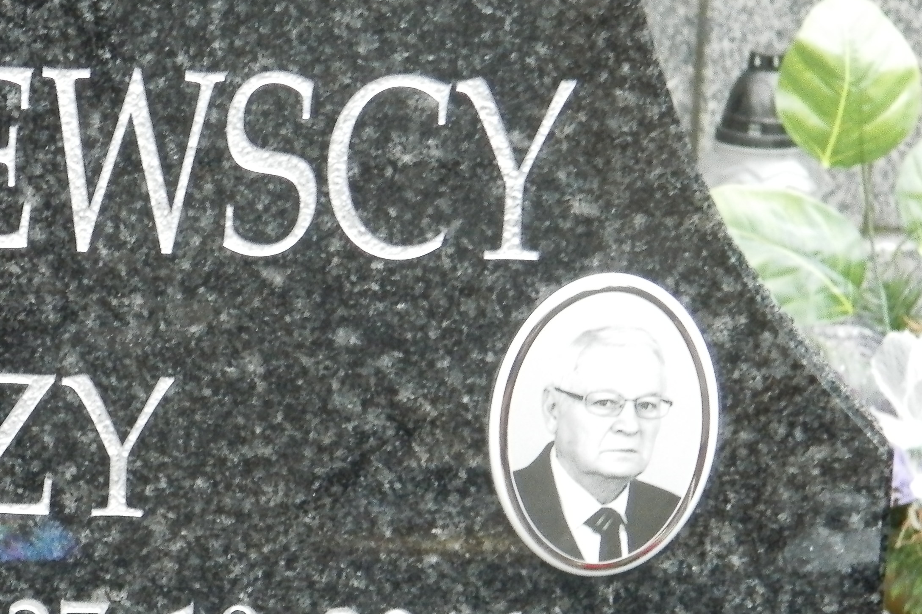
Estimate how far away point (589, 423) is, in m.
2.861
